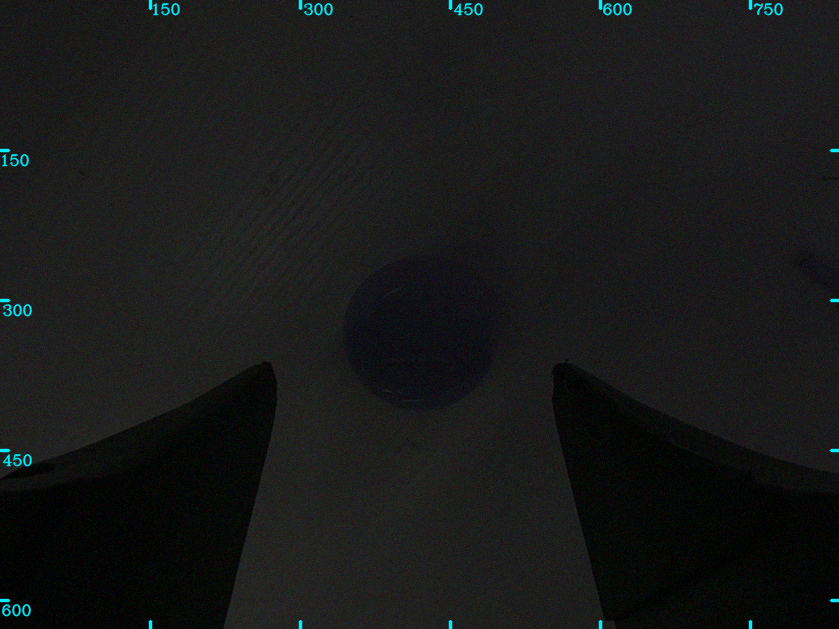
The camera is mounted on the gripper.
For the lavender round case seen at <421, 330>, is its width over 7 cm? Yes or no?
no
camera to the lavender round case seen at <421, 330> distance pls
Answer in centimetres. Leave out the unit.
15.8
